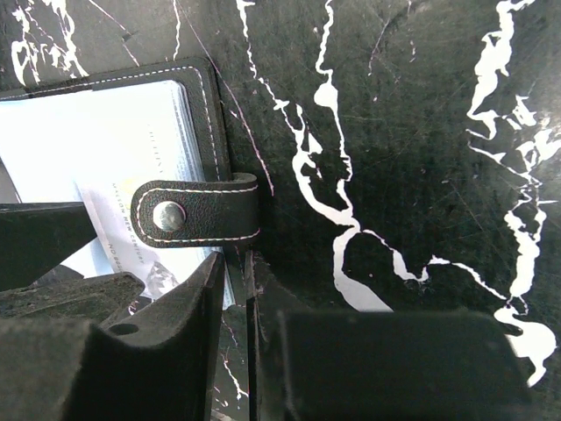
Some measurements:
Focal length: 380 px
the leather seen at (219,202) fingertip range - 4 cm.
